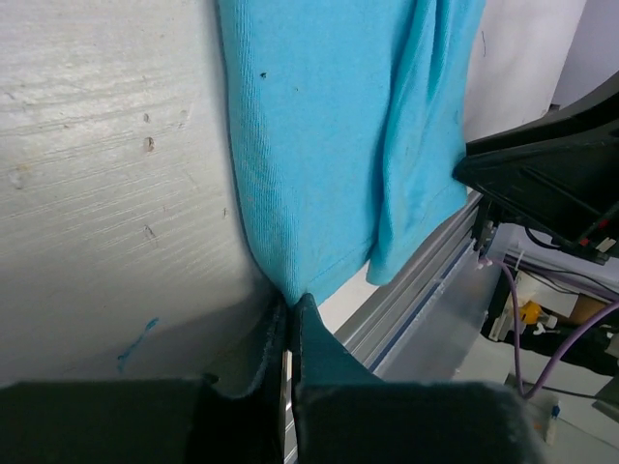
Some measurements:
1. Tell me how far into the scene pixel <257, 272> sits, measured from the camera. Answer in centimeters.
Roughly 13 cm
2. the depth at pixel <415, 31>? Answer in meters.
Roughly 0.14 m
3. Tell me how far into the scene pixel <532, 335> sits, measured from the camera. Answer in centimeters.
Roughly 108 cm
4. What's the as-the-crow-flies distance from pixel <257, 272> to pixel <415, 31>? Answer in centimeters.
Roughly 11 cm
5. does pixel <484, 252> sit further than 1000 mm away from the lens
No
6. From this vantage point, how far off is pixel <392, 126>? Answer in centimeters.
Roughly 16 cm
